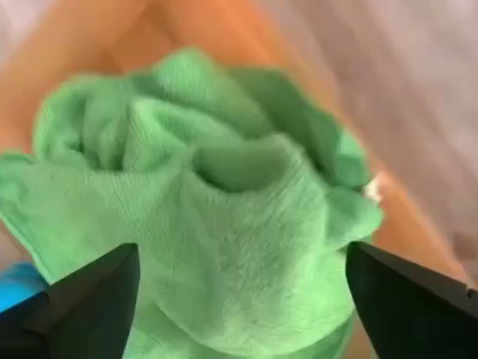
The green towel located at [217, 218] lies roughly 0.051 m from the fingertips.
